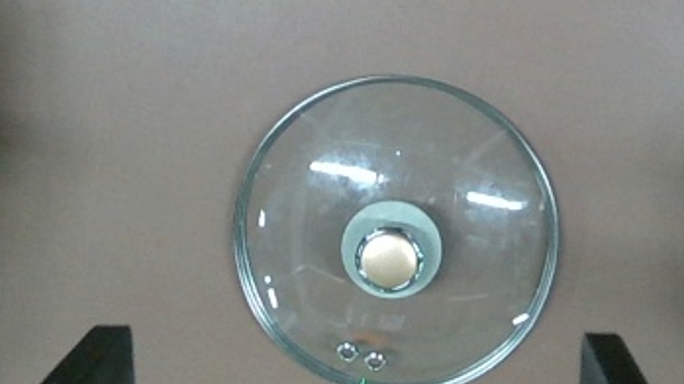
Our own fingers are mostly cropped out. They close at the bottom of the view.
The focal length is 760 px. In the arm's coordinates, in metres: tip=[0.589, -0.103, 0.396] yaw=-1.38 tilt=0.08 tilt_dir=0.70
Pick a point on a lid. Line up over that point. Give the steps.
Lid: pixel (396, 210)
Going straight down, the gripper lands at: (415, 161)
Error right in the picture: about -0.012 m
Error up in the picture: about -0.031 m
Picture right, in the arm's axes = (cos(yaw), sin(yaw)) = (cos(-1.38), sin(-1.38)) = (0.190, -0.982)
Picture up, in the arm's axes = (-sin(yaw), cos(yaw)) = (0.982, 0.190)
Move = error right * picture right + error up * picture up = -0.012 * (0.190, -0.982) + (-0.031) * (0.982, 0.190) = (-0.033, 0.006) m
Goal = tip + move = (0.589, -0.103) + (-0.033, 0.006) = (0.556, -0.097) m
Length of the move = sqrt((-0.033)^2 + 0.006^2) = 0.034 m
Lined up before the move (within 0.02 m)? 0.034 >= 0.02, so no
